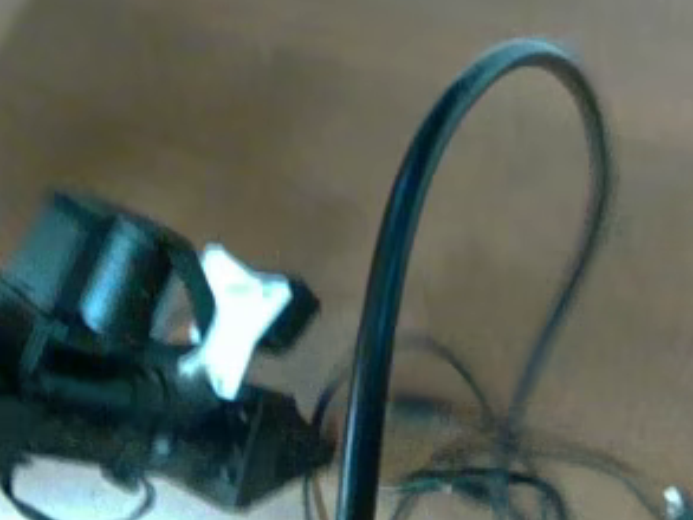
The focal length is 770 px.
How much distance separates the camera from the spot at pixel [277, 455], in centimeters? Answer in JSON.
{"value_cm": 41.5}
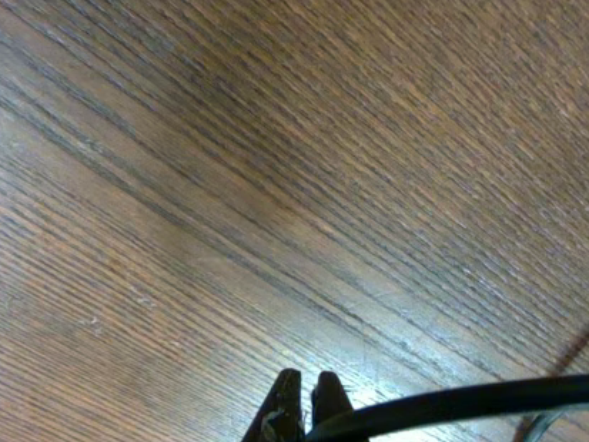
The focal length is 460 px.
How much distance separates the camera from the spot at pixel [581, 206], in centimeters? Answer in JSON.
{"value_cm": 11.6}
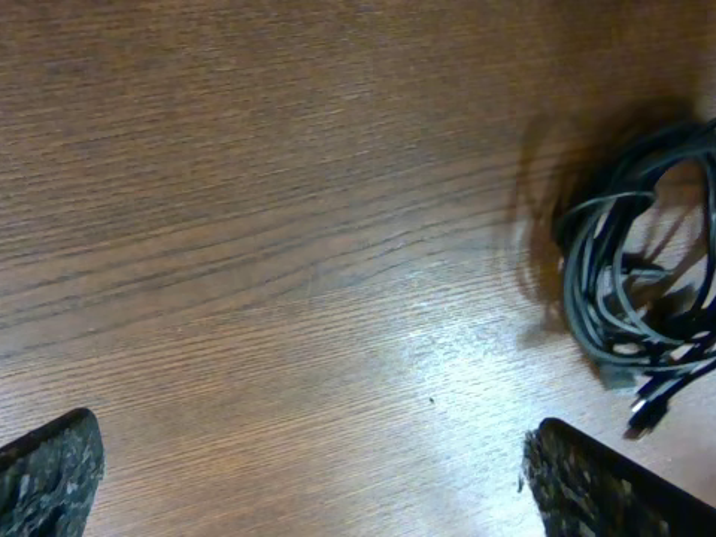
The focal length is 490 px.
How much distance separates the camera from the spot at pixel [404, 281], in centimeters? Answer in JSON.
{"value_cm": 19.2}
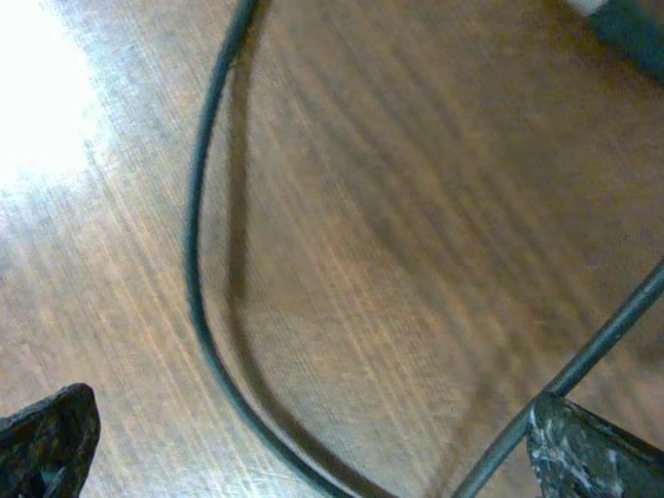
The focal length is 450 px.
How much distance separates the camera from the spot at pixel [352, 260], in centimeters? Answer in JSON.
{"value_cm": 12.2}
